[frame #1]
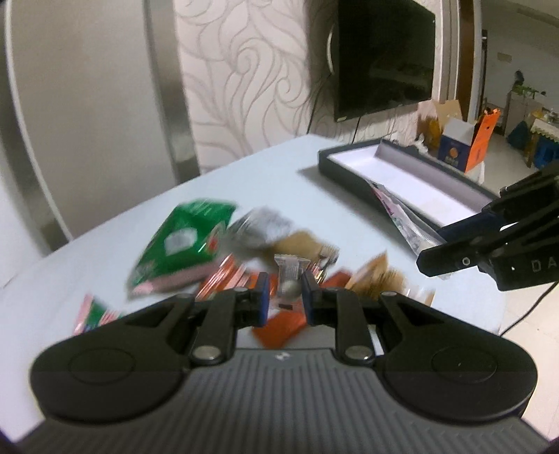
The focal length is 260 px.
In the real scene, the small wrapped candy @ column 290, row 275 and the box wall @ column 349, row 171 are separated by 26.5 centimeters, point to point.
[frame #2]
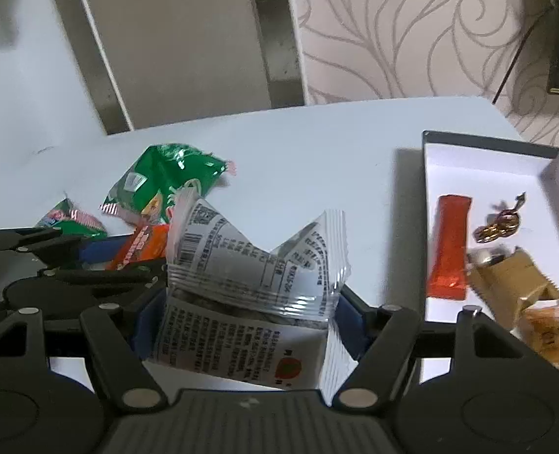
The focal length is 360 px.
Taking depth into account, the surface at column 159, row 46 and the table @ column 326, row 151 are 33.7 centimeters apart.
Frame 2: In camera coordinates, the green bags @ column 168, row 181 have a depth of 34.0 centimeters.
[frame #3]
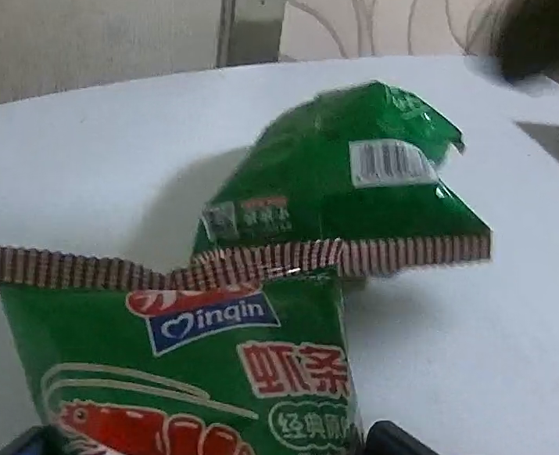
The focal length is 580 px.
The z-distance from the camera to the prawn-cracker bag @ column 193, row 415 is 11.0 centimeters.
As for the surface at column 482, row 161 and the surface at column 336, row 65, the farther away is the surface at column 336, row 65.
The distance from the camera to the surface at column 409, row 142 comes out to 21.5 centimeters.
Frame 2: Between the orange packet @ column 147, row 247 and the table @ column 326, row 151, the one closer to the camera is the orange packet.
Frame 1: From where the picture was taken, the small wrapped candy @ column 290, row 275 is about 15.3 centimeters away.
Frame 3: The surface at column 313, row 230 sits 21.1 centimeters from the camera.
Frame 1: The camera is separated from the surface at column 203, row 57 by 48.3 centimeters.
